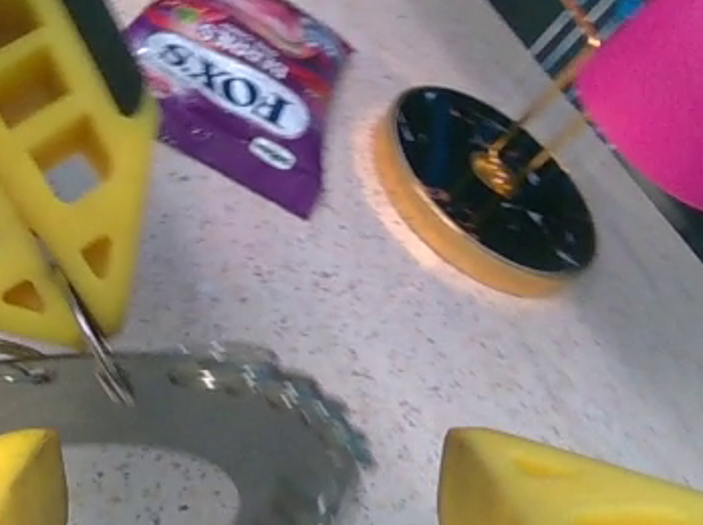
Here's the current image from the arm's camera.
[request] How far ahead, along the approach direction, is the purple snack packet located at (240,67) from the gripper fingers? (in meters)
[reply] 0.34 meters
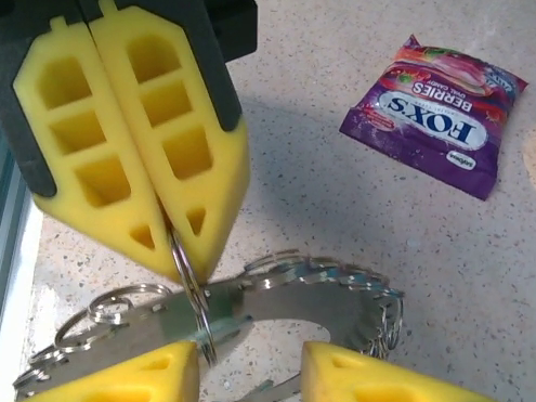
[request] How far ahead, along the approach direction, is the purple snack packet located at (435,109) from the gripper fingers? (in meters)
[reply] 0.31 meters
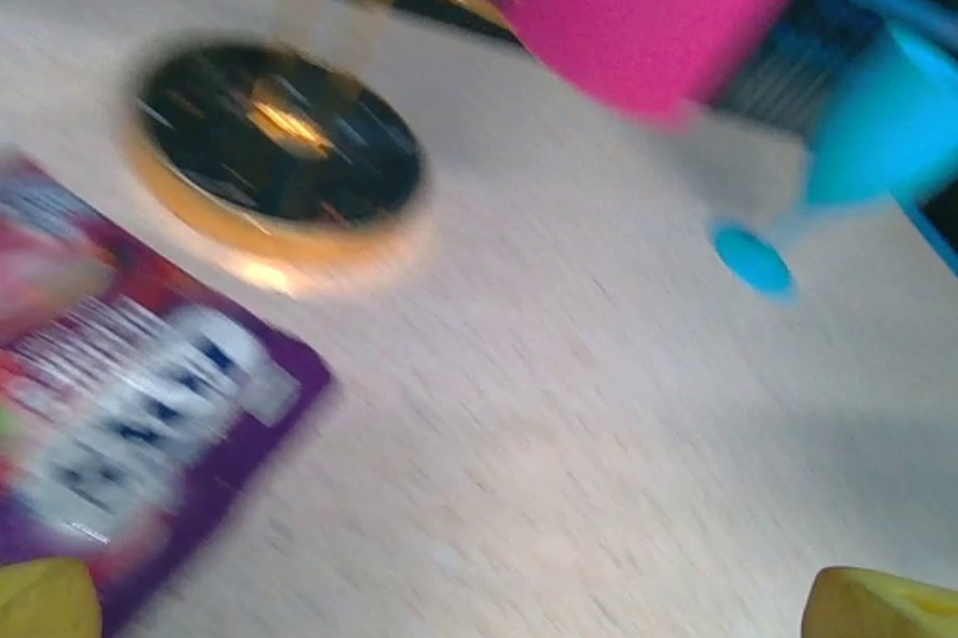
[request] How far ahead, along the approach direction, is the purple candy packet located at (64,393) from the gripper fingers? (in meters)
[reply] 0.12 meters
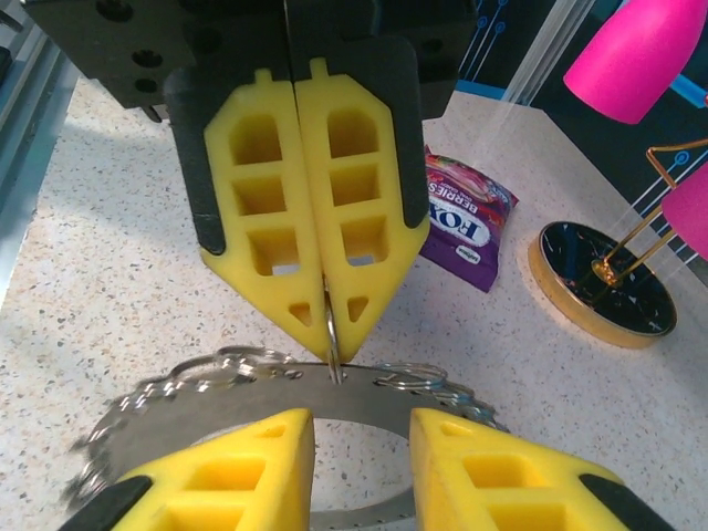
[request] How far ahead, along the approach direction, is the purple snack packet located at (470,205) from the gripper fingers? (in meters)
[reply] 0.34 meters
